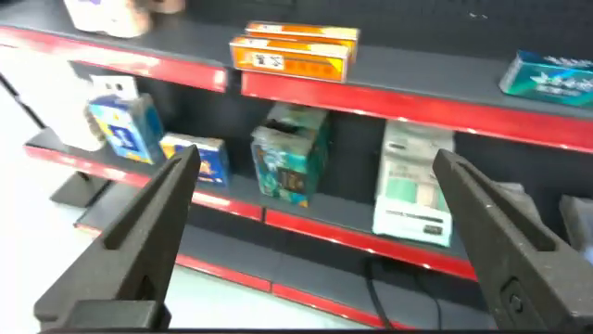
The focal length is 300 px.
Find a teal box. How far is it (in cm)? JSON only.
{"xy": [550, 79], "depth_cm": 40.8}
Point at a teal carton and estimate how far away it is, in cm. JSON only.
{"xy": [126, 117], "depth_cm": 75.3}
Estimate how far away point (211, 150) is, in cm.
72.8
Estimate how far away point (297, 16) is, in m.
0.64
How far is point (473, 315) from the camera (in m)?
0.95
